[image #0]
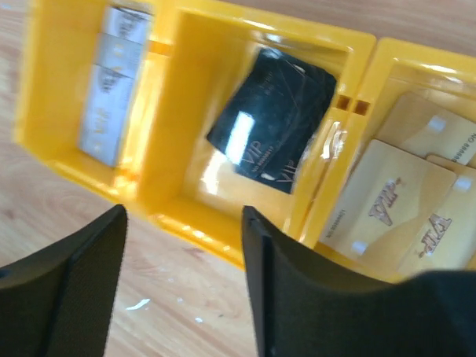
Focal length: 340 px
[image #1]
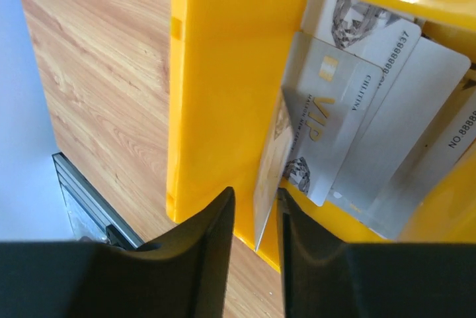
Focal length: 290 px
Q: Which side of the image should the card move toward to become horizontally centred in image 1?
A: Left.
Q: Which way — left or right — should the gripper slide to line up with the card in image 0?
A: Right.
